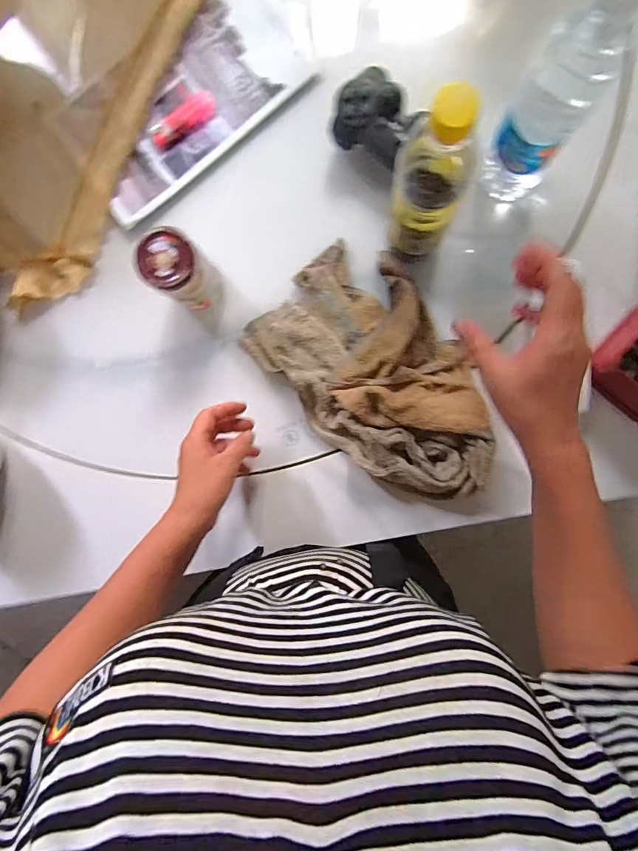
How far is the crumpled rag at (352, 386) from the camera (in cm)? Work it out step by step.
Endpoints: (296, 275), (483, 490)
Real size: about 30.9 cm
Apparent size = sqrt((483 - 296)^2 + (490 - 275)^2) = 285 px
Focal length: about 420 px
Distance from the camera = focal length * real size / apparent size = 420 * 30.9 / 285 = 45.5 cm
